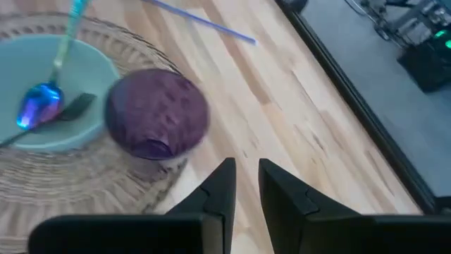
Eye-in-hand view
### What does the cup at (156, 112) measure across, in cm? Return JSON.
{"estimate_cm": 9}

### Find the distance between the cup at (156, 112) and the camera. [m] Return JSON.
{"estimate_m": 0.20}

